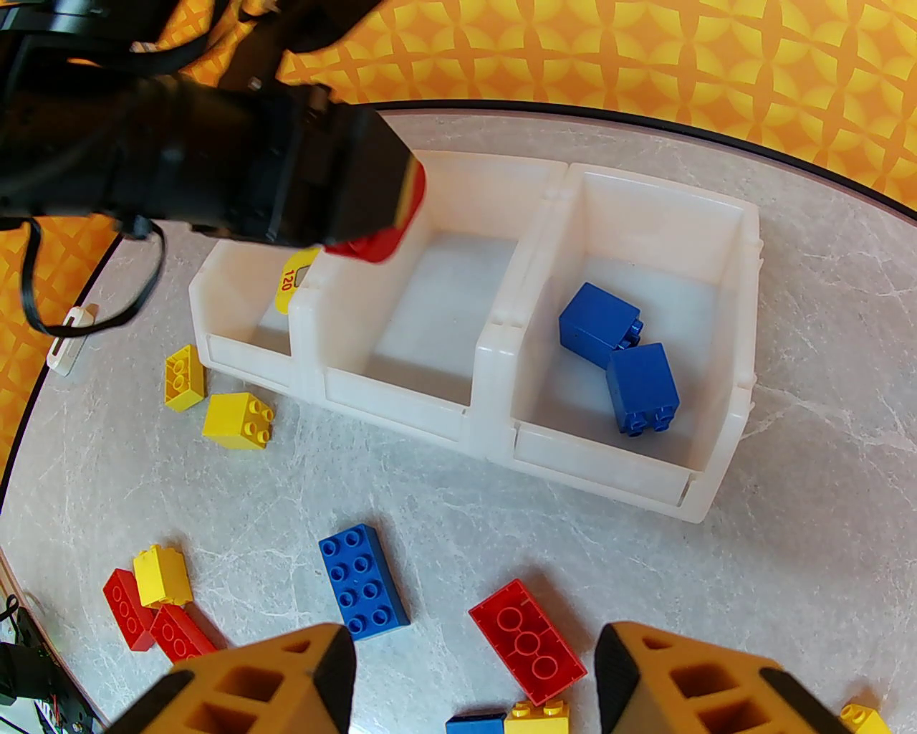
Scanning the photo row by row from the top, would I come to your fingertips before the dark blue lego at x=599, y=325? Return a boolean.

false

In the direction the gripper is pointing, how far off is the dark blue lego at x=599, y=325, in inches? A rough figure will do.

8 in

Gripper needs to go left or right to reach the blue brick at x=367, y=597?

left

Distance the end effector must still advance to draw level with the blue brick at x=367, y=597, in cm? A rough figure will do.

11 cm

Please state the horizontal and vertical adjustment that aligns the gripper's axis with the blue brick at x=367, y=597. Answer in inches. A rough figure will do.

2 in to the left / 5 in down

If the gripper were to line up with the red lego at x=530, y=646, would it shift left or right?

right

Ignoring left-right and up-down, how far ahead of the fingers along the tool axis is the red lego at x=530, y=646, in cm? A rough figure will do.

8 cm

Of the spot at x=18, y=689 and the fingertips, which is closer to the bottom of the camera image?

the spot at x=18, y=689

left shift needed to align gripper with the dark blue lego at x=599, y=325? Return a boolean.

false

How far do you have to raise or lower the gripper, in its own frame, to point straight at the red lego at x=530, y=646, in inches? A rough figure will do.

5 in down

